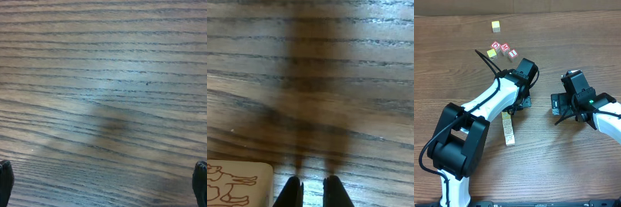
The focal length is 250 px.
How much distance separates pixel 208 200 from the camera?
0.080 metres

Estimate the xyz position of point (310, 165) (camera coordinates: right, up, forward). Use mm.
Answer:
(0, -25, 102)

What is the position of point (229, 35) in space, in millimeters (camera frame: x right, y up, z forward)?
(-29, 24, 89)

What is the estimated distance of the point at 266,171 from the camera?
0.097m

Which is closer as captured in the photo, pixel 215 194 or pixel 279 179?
pixel 215 194

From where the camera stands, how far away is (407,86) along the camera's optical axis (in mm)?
91

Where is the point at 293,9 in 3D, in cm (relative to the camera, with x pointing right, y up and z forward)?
(-0.6, 3.2, 8.6)

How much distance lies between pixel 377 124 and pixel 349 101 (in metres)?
0.014

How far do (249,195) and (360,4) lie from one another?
0.243 feet

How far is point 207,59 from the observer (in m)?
0.092

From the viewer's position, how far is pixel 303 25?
0.087 metres

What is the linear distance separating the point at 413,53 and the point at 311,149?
0.052 meters

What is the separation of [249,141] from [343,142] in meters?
0.037

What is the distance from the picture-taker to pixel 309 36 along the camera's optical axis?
8.8cm

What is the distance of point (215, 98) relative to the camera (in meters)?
0.096

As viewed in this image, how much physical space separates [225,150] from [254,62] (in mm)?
38

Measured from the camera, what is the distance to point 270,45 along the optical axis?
89 mm

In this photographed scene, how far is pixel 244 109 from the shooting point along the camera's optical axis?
9.6cm

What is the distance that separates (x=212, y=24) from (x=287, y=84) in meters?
0.034
